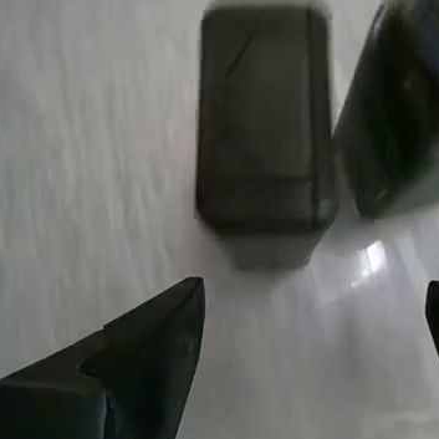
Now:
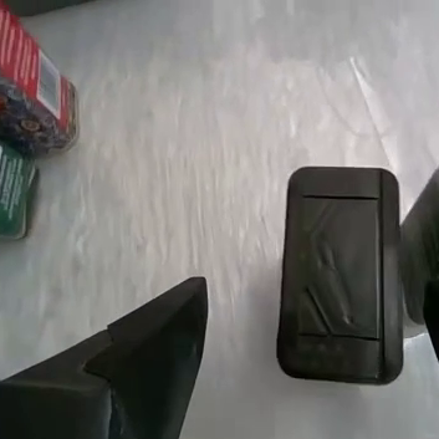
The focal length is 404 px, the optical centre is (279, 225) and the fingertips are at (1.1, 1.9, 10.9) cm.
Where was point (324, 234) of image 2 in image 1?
[243, 79]
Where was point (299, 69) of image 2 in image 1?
out of view
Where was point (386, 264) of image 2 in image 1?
[317, 104]
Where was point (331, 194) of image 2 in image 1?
[250, 38]
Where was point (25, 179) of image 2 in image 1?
out of view
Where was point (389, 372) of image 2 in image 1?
[322, 219]
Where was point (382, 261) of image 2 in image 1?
[312, 103]
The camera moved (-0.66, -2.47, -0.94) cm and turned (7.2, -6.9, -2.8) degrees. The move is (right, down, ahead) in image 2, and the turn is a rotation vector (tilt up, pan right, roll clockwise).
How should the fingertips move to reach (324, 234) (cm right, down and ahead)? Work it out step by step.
Same point in image 1: (243, 79)
Lens distortion: small
Corrected for the turn = (243, 79) rotated by (-7.2, 6.9, 2.8) degrees = (298, 134)
Parallax in y = 134 − 234 = -100 px
Pixels from centre = 134 − 225 = -91 px
Depth = (focal length × move down − pixels from centre × move ahead) ÷ parallax = (404 × (-2.47) − (-91) × (-0.94)) ÷ (-100) = (-997.88 − 85.54) ÷ (-100) = -1083.42 ÷ (-100) = 10.8 cm
Right of the camera = (x − centre x) × depth ÷ focal length = (324 − 279) × 10.8 ÷ 404 = 1.2 cm
Down from the camera = (y − centre y) × depth ÷ focal length = (234 − 225) × 10.8 ÷ 404 = 0.2 cm
Offset = (right, down, depth) − fingertips = (1.2, 0.2, 10.8) − (1.1, 1.9, 10.9) = (0.1, -1.7, -0.1) cm
If I closed now, would that point be between the fingertips? maybe
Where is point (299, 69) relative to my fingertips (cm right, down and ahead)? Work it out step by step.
Same point in image 1: out of view, so can't triangulate
Depth by eye ≈ 22.4 cm
Right of the camera = (x − centre x) × depth ÷ focal length = (299 − 279) × 22.4 ÷ 404 = 1.1 cm
Down from the camera = (y − centre y) × depth ÷ focal length = (69 − 225) × 22.4 ÷ 404 = -8.6 cm
Offset = (right, down, depth) − fingertips = (1.1, -8.6, 22.4) − (1.1, 1.9, 10.9) = (0.0, -10.5, 11.5) cm
If I closed now, would that point be between the fingertips? no
